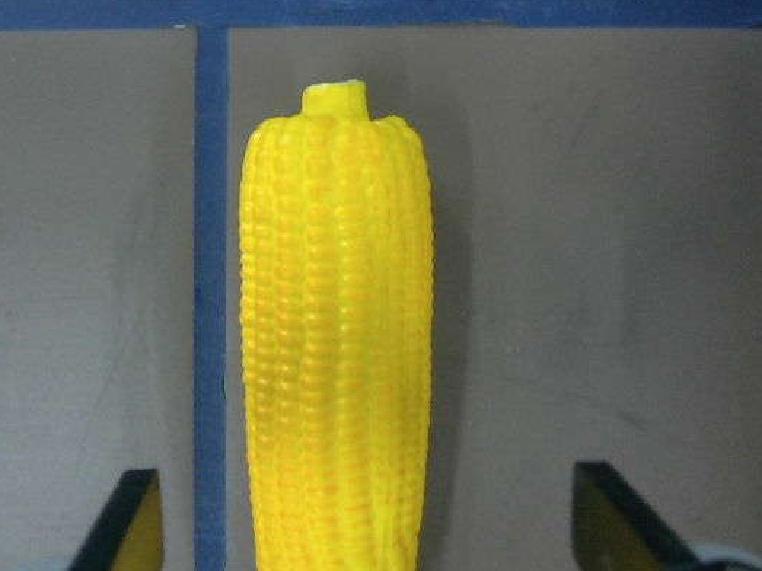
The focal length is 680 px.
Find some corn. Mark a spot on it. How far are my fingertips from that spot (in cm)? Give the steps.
Where the fingertips would meet: at (362, 481), depth ≈ 16.0 cm
Corn: at (335, 210), depth ≈ 16.2 cm
Forward = object depth − fingertip depth = 16.2 − 16.0 = 0.2 cm
Right of the fingertips ≈ -0.6 cm
Down from the fingertips ≈ -6.4 cm
Total distance = √(forward² + right² + down²) = √(0.2² + (-0.6)² + (-6.4)²) = 6.4 cm
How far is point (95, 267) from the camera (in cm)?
20.7
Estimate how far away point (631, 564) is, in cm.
11.8
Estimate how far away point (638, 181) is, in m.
0.203
